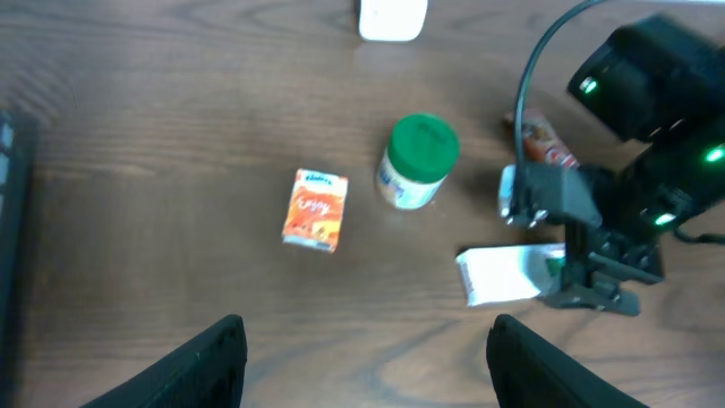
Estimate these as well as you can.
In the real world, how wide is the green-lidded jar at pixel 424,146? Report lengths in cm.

Approx. 6.1 cm

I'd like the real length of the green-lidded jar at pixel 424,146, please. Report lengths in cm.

Approx. 10.0 cm

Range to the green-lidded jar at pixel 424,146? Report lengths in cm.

Approx. 34.2 cm

